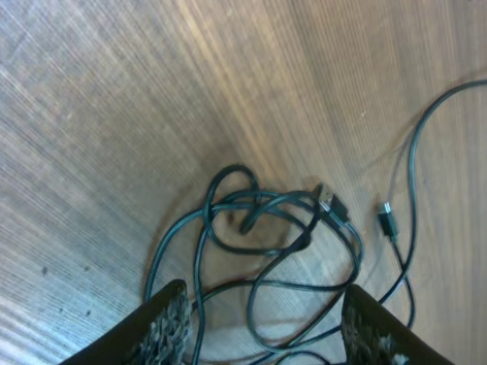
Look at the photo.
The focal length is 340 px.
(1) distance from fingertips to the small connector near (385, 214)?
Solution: 6.2 inches
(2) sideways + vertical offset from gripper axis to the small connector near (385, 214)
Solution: 3.2 inches right; 2.0 inches down
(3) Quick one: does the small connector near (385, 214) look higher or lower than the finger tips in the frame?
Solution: higher
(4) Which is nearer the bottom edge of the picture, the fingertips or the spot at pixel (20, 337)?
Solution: the spot at pixel (20, 337)
